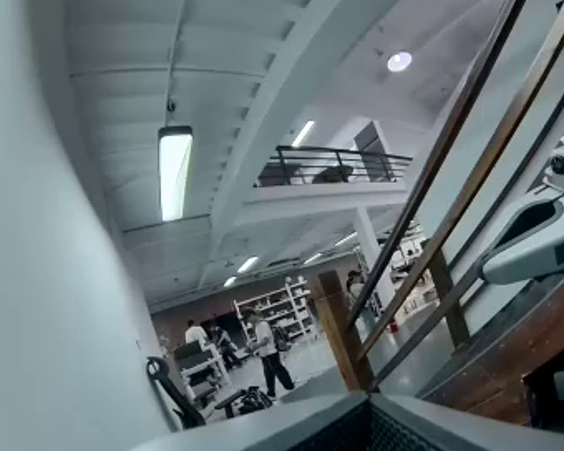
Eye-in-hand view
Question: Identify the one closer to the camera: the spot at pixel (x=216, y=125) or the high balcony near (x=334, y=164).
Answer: the spot at pixel (x=216, y=125)

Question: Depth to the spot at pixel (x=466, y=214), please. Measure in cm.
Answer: 193.3 cm

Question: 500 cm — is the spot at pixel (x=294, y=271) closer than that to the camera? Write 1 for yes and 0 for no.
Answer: 0

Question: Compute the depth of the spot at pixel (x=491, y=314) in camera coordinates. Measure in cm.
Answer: 166.4 cm

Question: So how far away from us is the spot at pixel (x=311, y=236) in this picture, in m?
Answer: 5.468 m

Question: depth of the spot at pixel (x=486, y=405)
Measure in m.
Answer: 0.699 m

